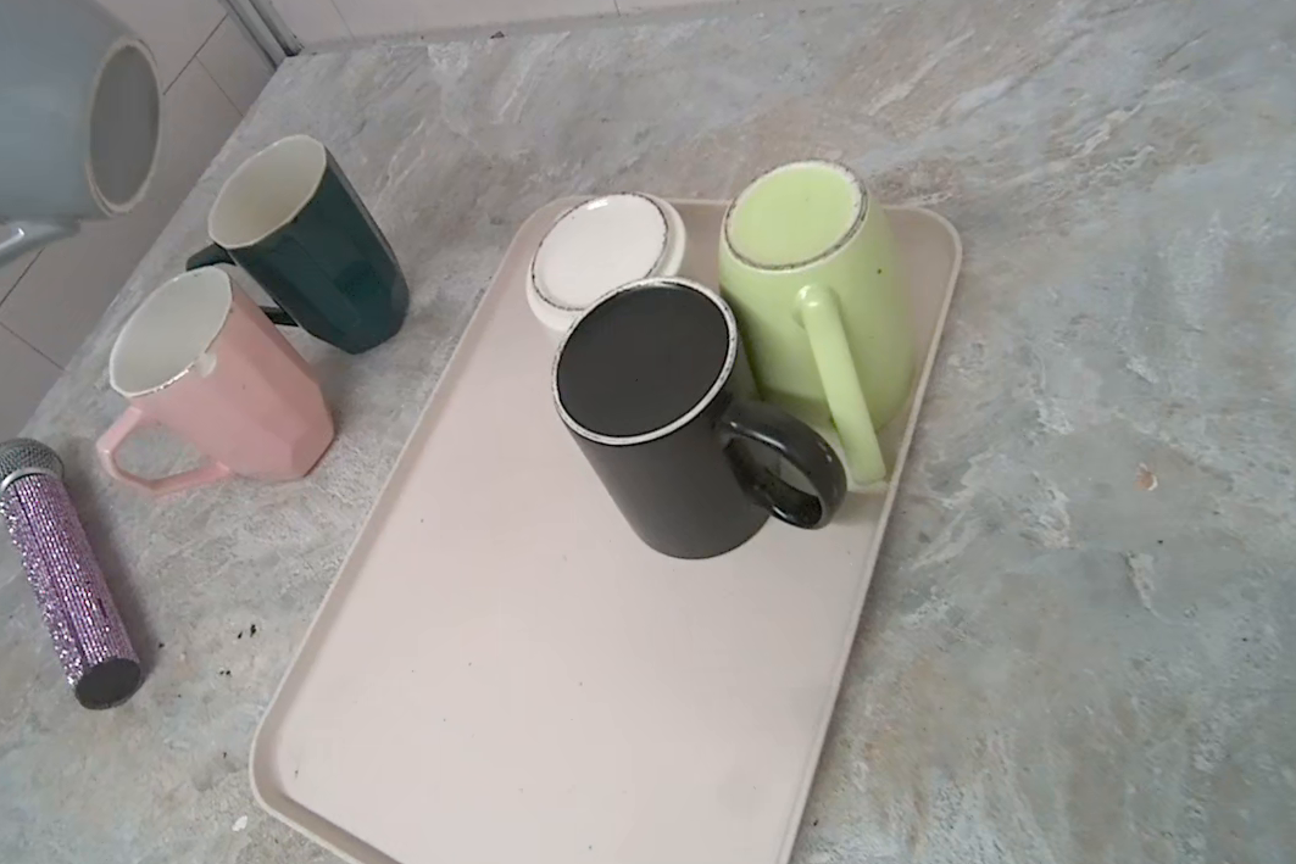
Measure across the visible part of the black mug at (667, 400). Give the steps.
Physical size ~ 12.1 cm
Endpoints: (596, 302), (759, 526)
Size in the image = sqrt((759 - 596)**2 + (526 - 302)**2) = 277 px
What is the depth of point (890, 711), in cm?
33.0
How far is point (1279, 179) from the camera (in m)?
0.374
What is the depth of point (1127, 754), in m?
0.294
